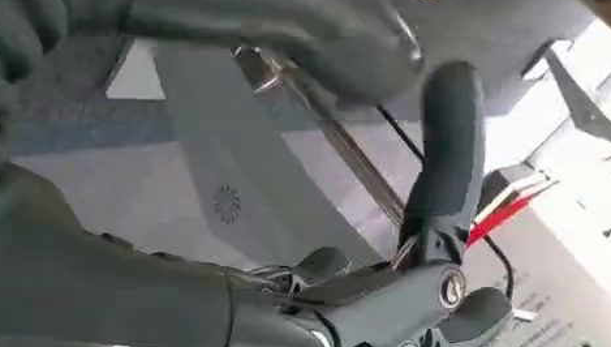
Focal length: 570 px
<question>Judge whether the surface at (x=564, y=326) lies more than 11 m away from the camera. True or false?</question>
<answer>False</answer>
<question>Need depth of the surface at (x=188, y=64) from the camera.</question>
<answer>Close to 1.46 m.</answer>
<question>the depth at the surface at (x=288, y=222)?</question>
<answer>Roughly 1.30 m from the viewpoint.</answer>
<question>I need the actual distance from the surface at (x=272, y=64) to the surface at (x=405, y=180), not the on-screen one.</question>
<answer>About 2.28 m apart.</answer>
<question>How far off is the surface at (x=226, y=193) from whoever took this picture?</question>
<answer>I'd say 1.39 m.</answer>
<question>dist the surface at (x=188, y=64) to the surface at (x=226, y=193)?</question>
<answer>It comes to 0.34 m.</answer>
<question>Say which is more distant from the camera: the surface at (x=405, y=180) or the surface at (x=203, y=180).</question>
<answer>Probably the surface at (x=405, y=180).</answer>
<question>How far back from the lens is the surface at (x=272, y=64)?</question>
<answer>Somewhere near 1.80 m.</answer>
